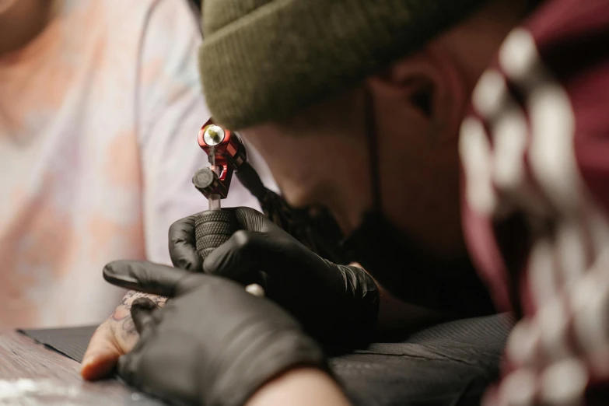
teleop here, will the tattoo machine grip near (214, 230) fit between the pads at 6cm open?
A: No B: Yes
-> B
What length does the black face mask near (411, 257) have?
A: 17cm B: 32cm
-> A
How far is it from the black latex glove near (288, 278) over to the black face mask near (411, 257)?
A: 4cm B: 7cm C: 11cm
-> C
